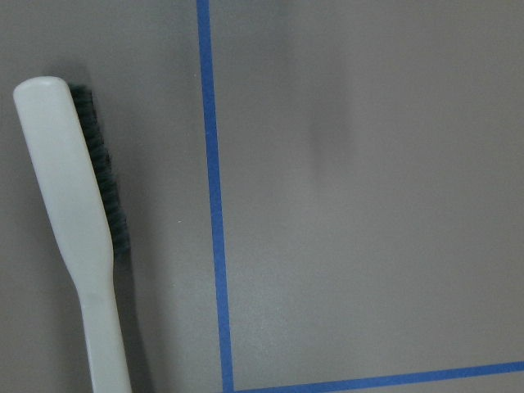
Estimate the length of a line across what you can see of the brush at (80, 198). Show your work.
Real size ~ 22.3 cm
Edges: (47, 76), (128, 374)
Size in the image = sqrt((128 - 47)**2 + (374 - 76)**2) = 309 px
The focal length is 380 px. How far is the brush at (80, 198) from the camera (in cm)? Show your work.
Distance from the camera = focal length * real size / size in the image = 380 * 22.3 / 309 = 27.4 cm
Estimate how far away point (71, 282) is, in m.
0.325
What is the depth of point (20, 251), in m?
0.319
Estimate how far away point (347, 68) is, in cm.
32.4
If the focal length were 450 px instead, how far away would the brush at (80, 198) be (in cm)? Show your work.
Distance from the camera = focal length * real size / size in the image = 450 * 22.3 / 309 = 32.5 cm
